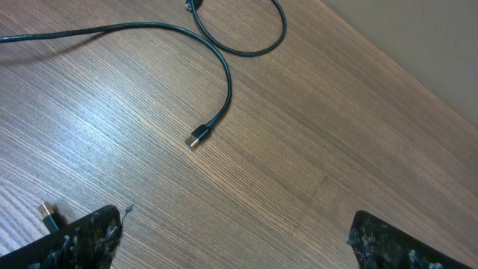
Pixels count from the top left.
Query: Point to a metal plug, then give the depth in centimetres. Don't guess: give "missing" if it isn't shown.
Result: (196, 138), 29 cm
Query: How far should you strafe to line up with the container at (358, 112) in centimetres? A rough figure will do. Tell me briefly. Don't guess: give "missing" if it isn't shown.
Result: missing
